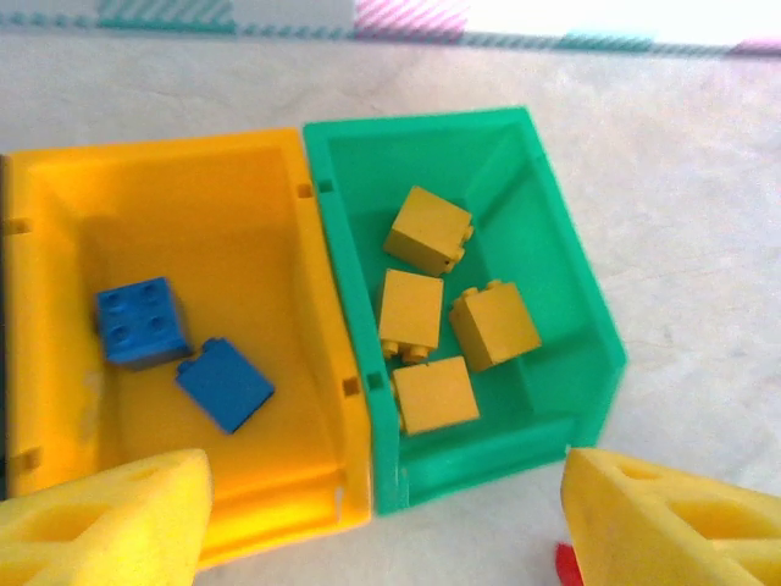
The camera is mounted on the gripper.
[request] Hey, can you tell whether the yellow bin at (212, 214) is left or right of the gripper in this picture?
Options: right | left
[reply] left
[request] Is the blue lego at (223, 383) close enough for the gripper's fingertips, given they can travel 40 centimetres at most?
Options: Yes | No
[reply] Yes
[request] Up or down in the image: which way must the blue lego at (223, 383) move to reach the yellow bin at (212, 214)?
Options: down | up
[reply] up
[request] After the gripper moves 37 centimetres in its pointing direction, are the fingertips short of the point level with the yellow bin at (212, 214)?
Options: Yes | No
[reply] No
